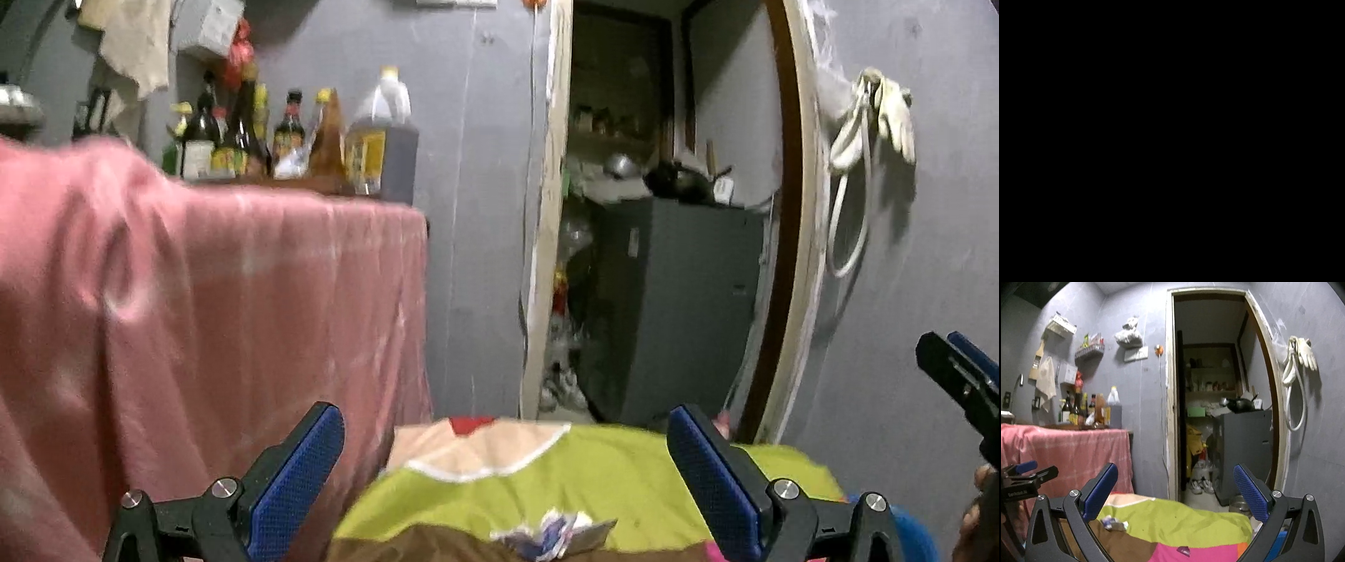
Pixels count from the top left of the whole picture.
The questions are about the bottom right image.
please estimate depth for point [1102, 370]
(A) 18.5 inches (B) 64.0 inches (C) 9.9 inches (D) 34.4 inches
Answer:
(D)
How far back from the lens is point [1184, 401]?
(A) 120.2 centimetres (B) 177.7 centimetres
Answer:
(B)
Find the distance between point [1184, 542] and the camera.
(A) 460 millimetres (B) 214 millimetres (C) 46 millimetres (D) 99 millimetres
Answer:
(B)
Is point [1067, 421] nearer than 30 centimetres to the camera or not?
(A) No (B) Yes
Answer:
(A)
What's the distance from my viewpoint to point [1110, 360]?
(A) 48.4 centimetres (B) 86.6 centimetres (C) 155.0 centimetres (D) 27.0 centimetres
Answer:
(B)
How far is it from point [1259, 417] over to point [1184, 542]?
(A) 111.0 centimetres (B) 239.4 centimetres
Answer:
(A)
